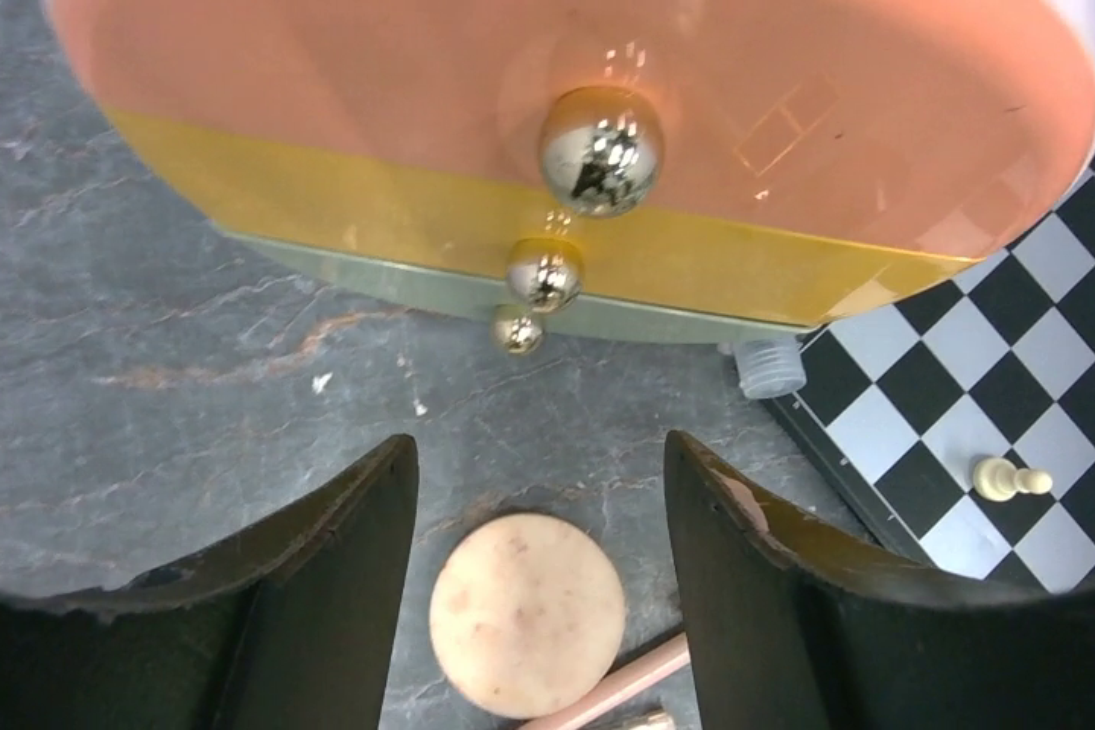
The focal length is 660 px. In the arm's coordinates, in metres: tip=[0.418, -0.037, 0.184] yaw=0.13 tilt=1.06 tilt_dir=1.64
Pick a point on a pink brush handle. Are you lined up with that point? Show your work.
Pink brush handle: at (663, 660)
Going straight down, the gripper lands at: (500, 466)
Offset right in the image ≈ 0.075 m
Offset up in the image ≈ -0.089 m
Image right, in the arm's axes = (cos(yaw), sin(yaw)) = (cos(0.13), sin(0.13)) = (0.992, 0.130)
Image up, in the arm's axes = (-sin(yaw), cos(yaw)) = (-0.130, 0.992)
Move = offset right * image right + offset up * image up = 0.075 * (0.992, 0.130) + (-0.089) * (-0.130, 0.992) = (0.086, -0.079) m
Target = tip + move = (0.418, -0.037) + (0.086, -0.079) = (0.504, -0.116) m
Length of the move = sqrt(0.086^2 + (-0.079)^2) = 0.117 m
Lined up (within 0.02 m)? 0.117 >= 0.02, so no
